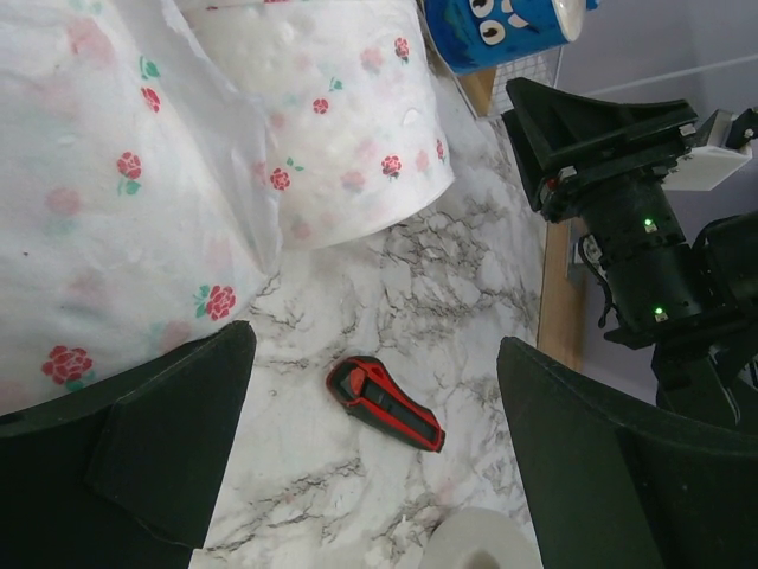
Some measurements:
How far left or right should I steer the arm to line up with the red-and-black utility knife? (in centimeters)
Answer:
left 0.7 cm
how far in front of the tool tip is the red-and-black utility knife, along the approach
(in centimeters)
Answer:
7.0 cm
